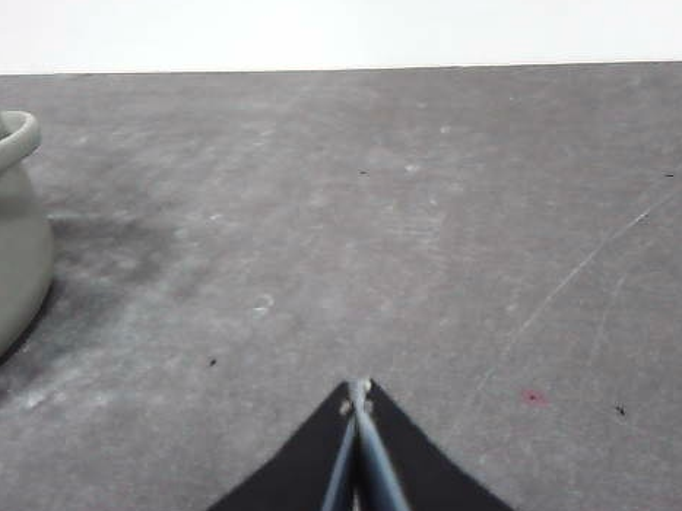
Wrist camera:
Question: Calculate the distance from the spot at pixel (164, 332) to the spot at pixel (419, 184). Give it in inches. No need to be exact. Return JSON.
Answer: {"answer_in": 9}

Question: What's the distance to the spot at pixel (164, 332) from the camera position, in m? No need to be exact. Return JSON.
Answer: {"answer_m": 0.37}

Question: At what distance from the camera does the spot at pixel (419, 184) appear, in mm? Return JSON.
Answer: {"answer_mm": 496}

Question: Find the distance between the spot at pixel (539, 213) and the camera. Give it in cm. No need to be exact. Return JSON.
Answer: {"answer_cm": 44}

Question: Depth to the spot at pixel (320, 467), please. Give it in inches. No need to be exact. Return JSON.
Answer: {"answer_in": 4}

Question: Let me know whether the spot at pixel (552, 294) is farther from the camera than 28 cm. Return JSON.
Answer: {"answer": true}

